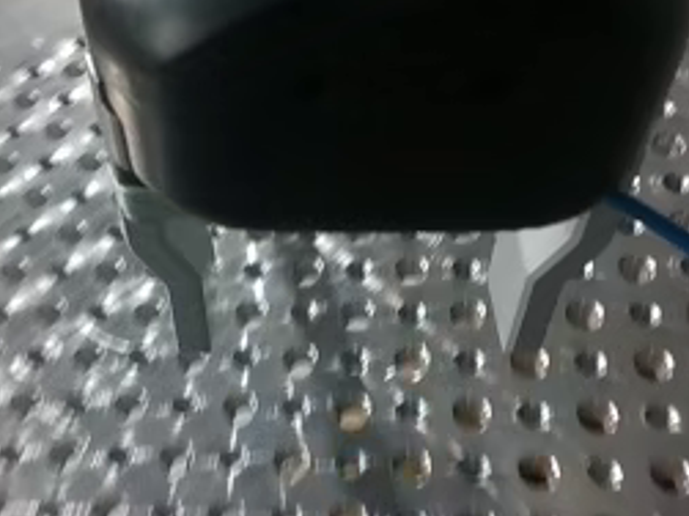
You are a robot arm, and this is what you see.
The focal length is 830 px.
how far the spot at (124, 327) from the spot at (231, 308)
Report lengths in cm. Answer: 3.0 centimeters
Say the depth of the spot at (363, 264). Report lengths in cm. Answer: 22.7 centimeters
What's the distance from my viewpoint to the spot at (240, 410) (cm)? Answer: 20.5 centimeters
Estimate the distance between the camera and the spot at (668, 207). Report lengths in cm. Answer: 23.0 centimeters
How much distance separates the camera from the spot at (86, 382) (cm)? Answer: 21.3 centimeters
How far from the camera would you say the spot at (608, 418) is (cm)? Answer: 19.6 centimeters
